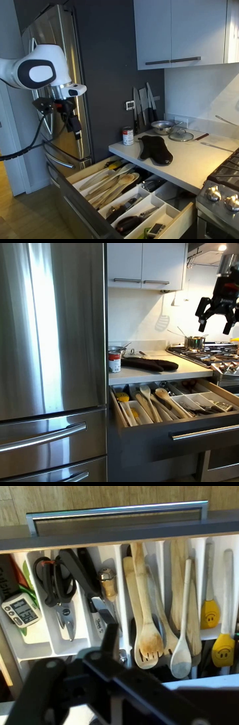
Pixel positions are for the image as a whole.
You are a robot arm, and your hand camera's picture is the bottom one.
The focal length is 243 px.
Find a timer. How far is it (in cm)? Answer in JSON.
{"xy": [22, 609], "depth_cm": 56.2}
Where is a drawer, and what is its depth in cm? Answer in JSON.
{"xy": [123, 535], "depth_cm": 42.7}
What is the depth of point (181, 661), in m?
0.618
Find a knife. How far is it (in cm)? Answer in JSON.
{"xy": [79, 572], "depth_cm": 49.9}
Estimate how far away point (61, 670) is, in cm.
10.3
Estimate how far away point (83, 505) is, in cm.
122.6
